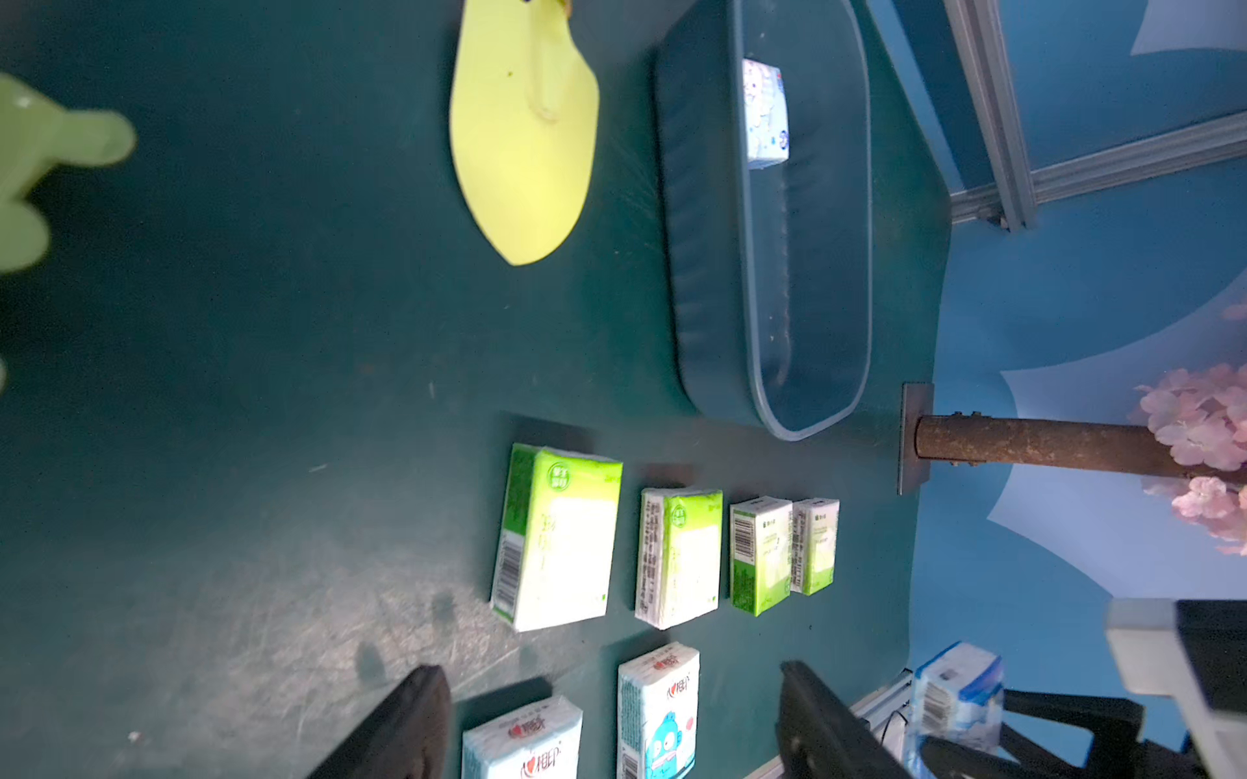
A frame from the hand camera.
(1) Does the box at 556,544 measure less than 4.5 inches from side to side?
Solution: Yep
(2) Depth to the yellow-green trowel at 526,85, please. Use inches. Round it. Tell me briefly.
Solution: Maybe 7 inches.
